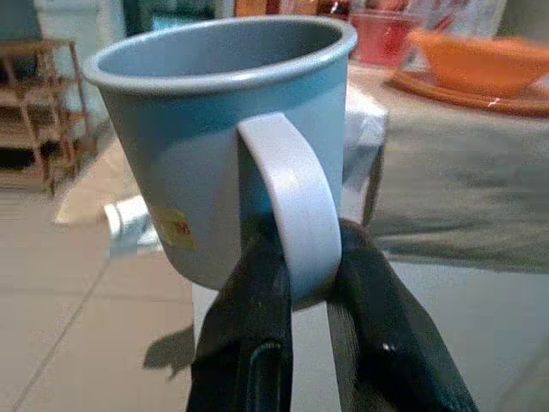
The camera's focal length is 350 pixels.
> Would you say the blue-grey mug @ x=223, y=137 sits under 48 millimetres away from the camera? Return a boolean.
false
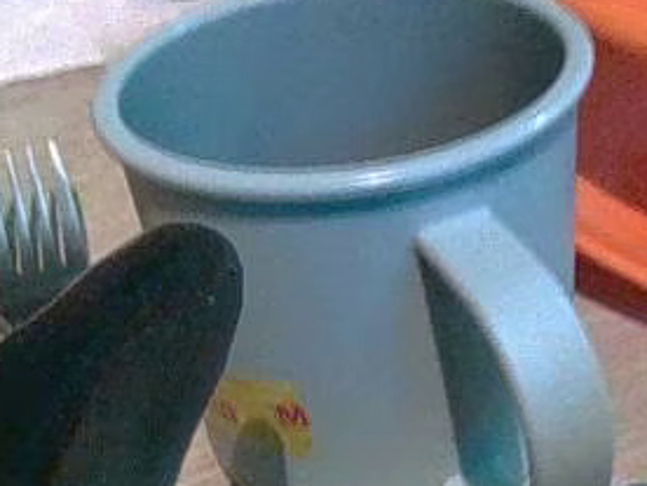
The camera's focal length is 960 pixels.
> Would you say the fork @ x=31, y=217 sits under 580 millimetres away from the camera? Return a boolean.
true
